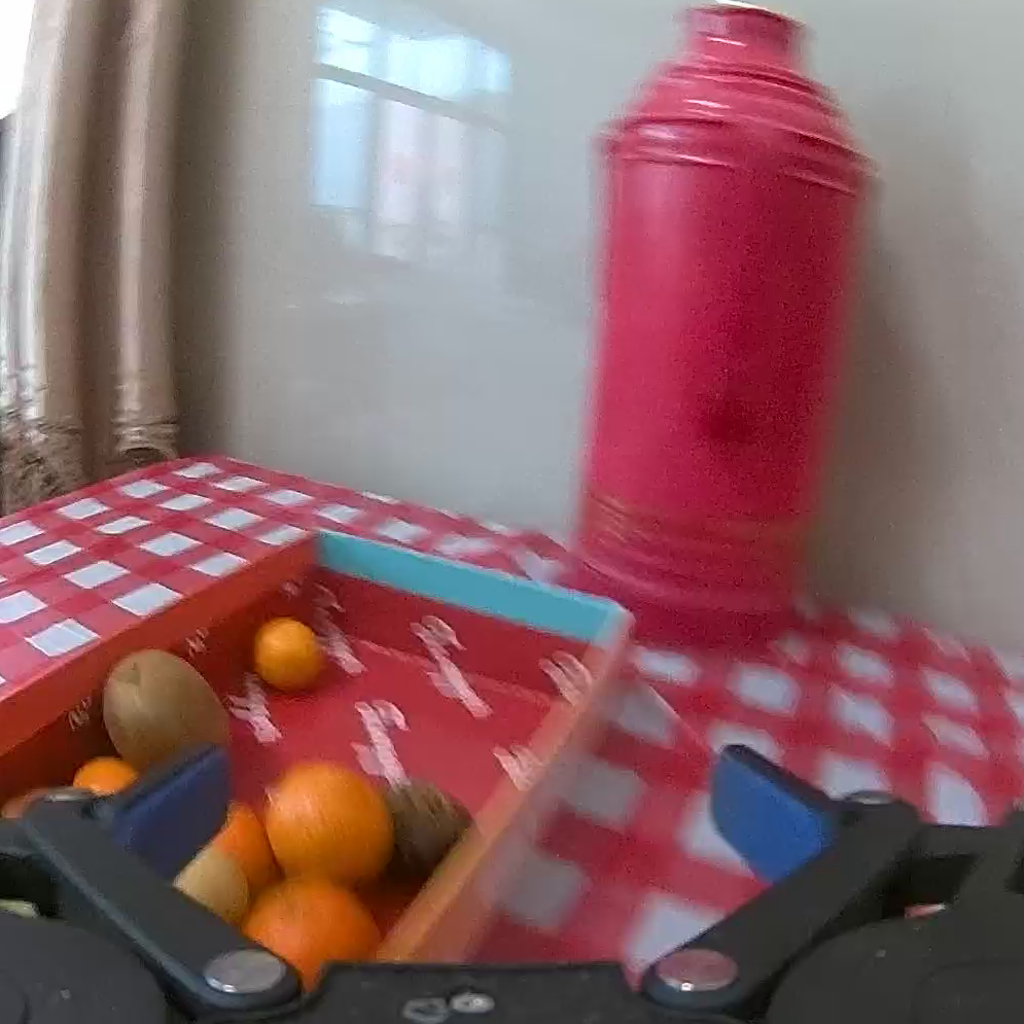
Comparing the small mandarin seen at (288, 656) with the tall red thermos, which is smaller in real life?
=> The small mandarin.
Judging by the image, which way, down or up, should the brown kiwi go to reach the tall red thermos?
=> Up.
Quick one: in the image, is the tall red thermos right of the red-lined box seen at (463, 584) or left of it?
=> Right.
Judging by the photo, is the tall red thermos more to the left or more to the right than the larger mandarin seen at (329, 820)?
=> Right.
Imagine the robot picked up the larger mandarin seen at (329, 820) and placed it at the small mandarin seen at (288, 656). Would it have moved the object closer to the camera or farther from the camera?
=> Farther.
